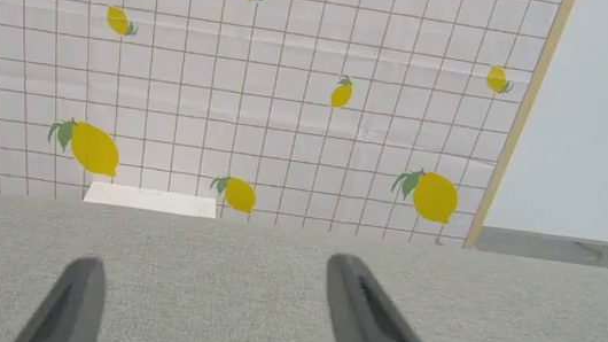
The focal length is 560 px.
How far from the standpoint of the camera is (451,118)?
0.988 metres

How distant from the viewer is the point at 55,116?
2.919ft

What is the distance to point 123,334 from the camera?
29.7 centimetres

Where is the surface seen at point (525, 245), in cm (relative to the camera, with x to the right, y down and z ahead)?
(47.0, 16.4, 131.2)

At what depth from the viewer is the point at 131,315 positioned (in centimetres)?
31.4

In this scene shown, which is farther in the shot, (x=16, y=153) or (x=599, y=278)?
(x=16, y=153)

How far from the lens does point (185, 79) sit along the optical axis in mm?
899

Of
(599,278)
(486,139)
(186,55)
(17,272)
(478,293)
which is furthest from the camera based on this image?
(486,139)

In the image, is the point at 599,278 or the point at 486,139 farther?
the point at 486,139

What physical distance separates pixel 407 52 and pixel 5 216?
0.690m

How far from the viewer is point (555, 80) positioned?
3.840 ft

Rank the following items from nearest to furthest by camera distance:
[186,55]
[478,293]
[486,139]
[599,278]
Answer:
[478,293] → [599,278] → [186,55] → [486,139]

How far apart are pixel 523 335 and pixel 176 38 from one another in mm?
671

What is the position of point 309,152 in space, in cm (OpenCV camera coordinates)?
(0.6, -3.1, 97.6)

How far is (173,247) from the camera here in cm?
40.2

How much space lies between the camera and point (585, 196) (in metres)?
1.290

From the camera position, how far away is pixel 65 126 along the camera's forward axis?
89.9cm

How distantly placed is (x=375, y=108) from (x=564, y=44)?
0.410m

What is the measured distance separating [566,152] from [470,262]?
85.4cm

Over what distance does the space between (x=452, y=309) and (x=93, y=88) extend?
2.262ft

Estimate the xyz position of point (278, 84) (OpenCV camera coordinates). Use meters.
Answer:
(-0.044, -0.137, 0.925)

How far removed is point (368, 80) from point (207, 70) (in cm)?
25.6

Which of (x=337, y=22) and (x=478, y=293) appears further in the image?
(x=337, y=22)
